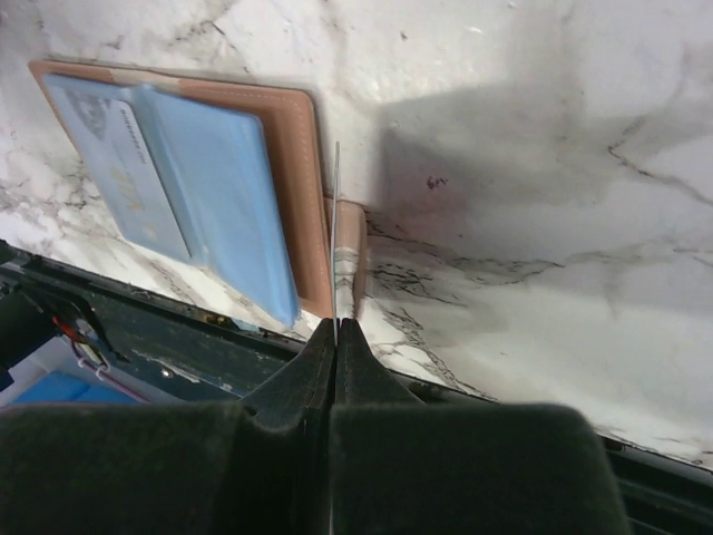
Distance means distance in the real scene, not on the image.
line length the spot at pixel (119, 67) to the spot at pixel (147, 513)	205 mm.
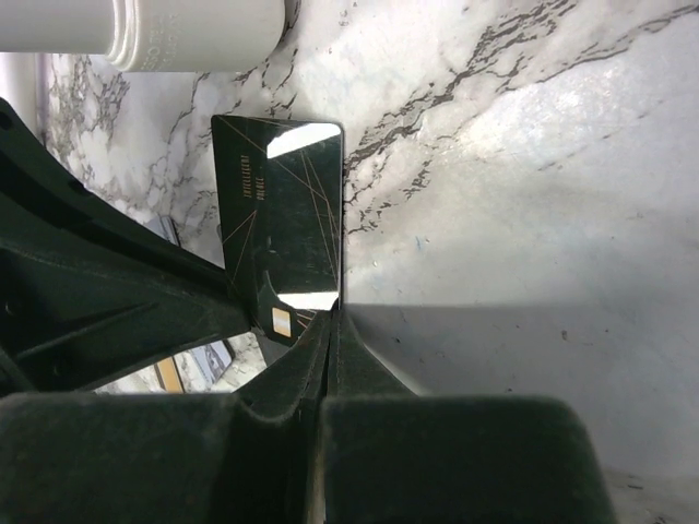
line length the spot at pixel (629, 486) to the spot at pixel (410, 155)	93 mm.
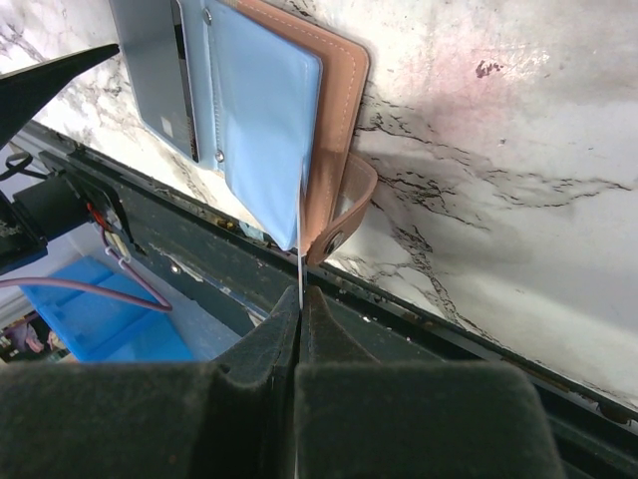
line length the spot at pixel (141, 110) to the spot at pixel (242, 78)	102 mm.
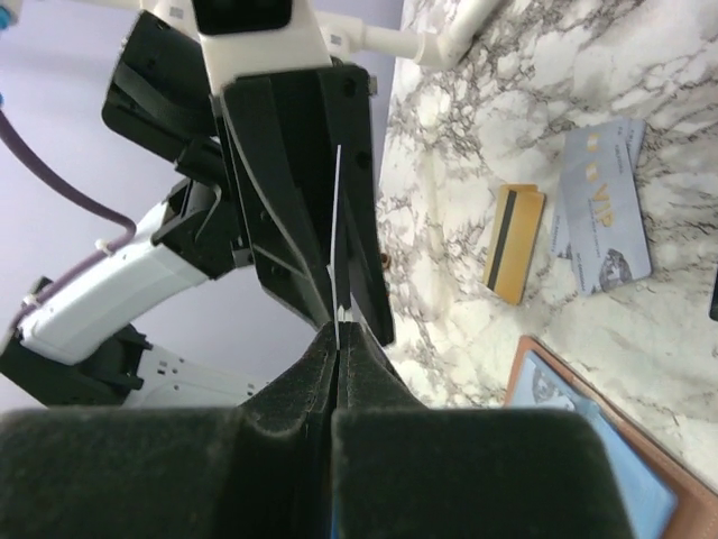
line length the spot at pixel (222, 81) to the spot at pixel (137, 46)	92 mm.
